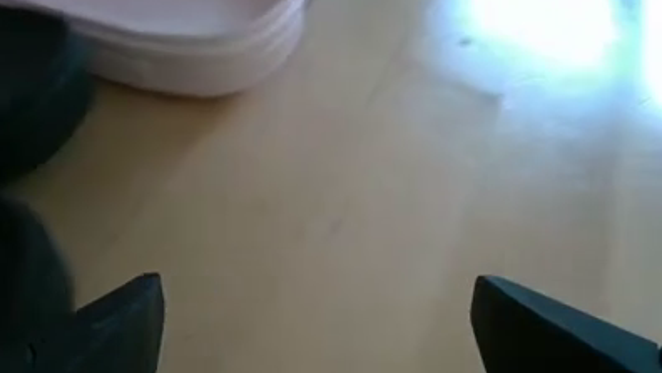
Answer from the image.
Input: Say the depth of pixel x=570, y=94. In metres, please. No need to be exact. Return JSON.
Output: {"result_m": 0.27}
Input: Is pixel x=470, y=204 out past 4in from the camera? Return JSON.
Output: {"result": true}
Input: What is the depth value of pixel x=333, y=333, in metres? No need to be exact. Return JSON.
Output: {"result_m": 0.16}
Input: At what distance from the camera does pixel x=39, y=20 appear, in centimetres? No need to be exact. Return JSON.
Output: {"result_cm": 18}
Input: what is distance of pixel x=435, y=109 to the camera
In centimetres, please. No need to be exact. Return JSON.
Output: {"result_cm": 24}
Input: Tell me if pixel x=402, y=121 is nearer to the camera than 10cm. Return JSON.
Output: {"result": false}
